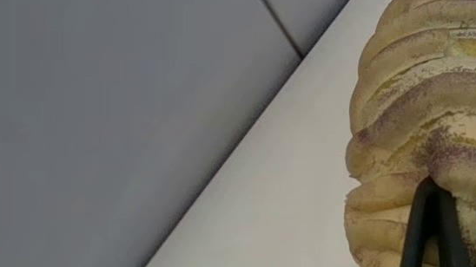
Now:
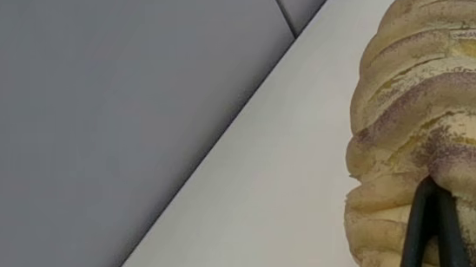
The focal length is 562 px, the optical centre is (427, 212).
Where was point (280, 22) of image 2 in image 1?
[284, 44]
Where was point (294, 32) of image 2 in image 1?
[299, 54]
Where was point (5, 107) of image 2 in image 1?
[76, 141]
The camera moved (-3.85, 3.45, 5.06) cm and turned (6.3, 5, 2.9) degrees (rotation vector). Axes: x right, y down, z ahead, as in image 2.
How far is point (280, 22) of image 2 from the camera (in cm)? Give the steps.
In image 1: (284, 44)
Lens distortion: small
Corrected for the turn = (284, 44) rotated by (-6.3, -5, -2.9) degrees = (228, 115)
Parallax in y = 115 - 22 = 93 px
Pixels from centre = 115 - 212 = -97 px
Depth = (focal length · move down - pixels from centre · move ahead) / parallax = (562 · 3.45 - (-97) · 5.06) / 93 = (1938.9 - (-490.82)) / 93 = 2429.72 / 93 = 26.1 cm
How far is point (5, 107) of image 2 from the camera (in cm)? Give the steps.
In image 1: (76, 141)
Lens distortion: too large to triangulate
Depth by eye ≈ 16.6 cm
